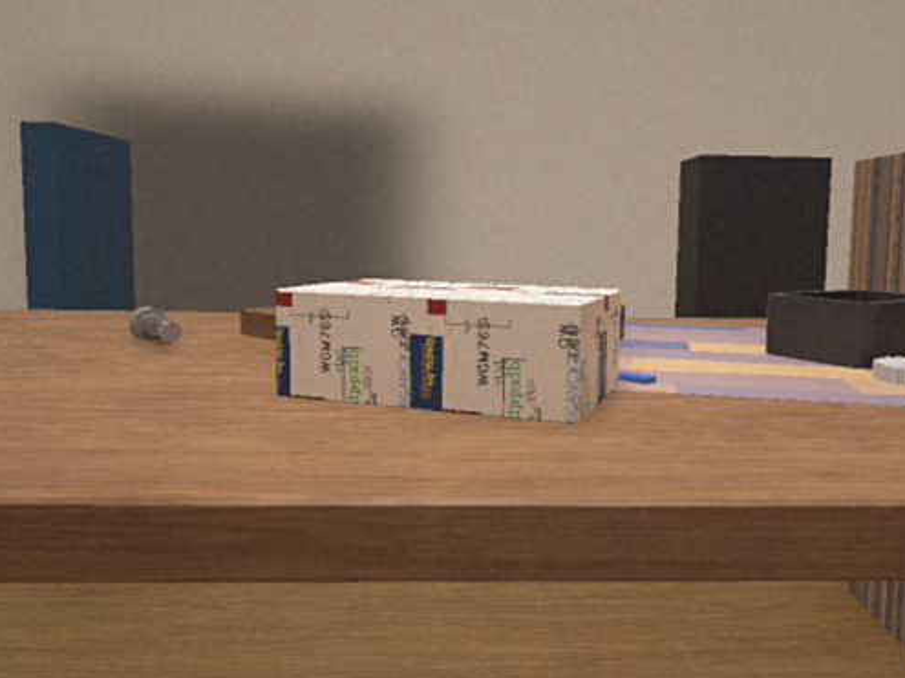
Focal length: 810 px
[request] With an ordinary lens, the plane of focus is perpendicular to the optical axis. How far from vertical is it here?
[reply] about 8°
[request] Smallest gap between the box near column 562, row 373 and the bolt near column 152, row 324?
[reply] about 0.162 m
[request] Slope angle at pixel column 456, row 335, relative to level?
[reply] about 90°
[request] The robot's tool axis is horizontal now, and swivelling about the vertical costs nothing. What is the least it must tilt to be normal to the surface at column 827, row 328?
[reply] about 0°
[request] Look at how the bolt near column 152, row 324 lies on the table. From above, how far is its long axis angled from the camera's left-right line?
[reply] about 55°
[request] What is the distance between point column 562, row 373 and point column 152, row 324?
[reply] about 0.361 m
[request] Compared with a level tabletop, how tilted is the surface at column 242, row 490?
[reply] about 2°
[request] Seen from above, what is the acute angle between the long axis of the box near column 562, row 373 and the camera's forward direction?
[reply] about 67°
